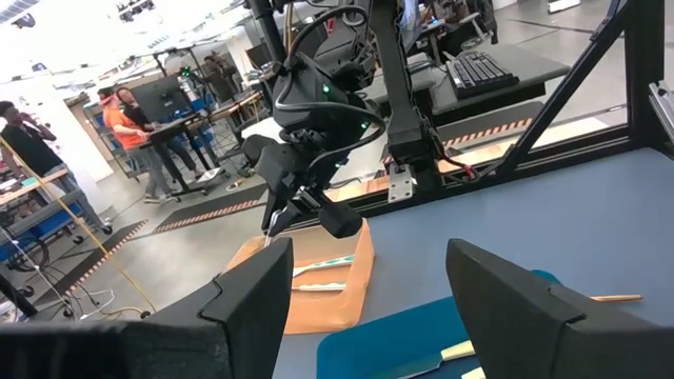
depth from camera for the utensil at (275, 220)
[inches] Answer in JSON. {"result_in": 17.9}
By how much, and which way, is the utensil at (275, 220) off to the side of the gripper? [inches] Answer in JSON. Positive means right. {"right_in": -3.8}
